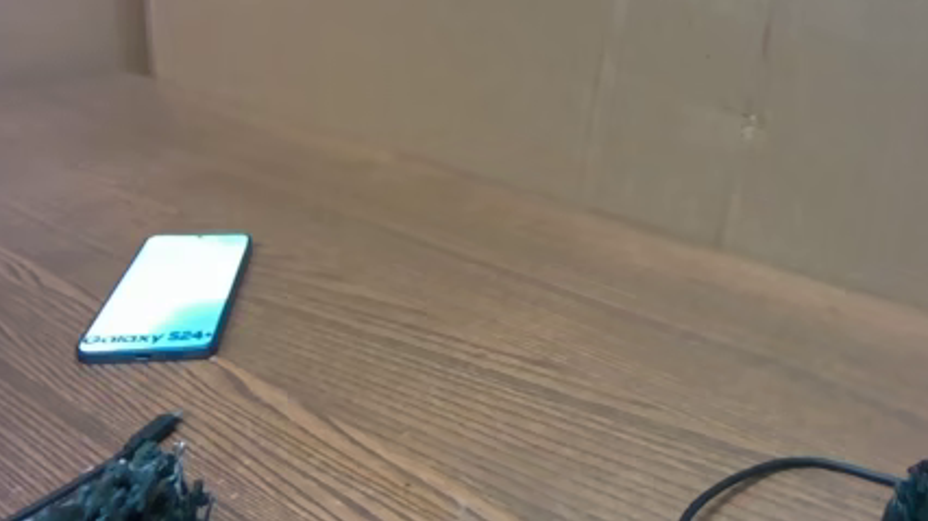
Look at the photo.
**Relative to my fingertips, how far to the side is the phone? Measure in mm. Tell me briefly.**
It's 251 mm left.

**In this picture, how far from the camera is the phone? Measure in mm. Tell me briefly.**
About 439 mm.

